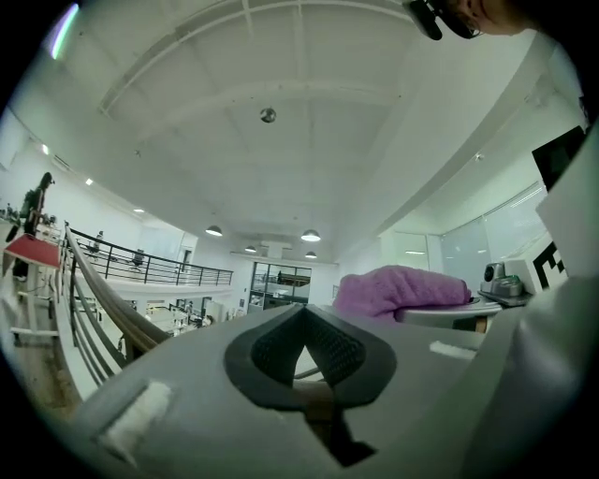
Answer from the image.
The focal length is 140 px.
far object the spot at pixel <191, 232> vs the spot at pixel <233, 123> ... the spot at pixel <191, 232>
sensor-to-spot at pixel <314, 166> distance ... 2.98 metres
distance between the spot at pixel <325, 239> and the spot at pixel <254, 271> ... 4.41 metres
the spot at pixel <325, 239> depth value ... 6.89 metres
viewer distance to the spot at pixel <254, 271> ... 7.74 metres
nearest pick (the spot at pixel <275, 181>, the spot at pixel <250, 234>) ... the spot at pixel <275, 181>
